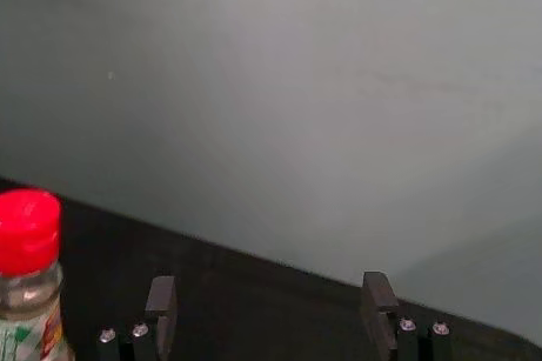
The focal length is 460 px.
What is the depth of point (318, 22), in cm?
66.3
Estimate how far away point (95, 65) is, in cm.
77.0
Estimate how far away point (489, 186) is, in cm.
67.7
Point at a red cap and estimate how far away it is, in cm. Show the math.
Position in the image: (21, 218)
Edges: (21, 189), (21, 274)
Size in the image = 274 − 189 = 85 px
Physical size ≈ 3.5 cm
Distance = focal length × physical size / size in the image = 460 × 3.5 / 85 = 18.9 cm
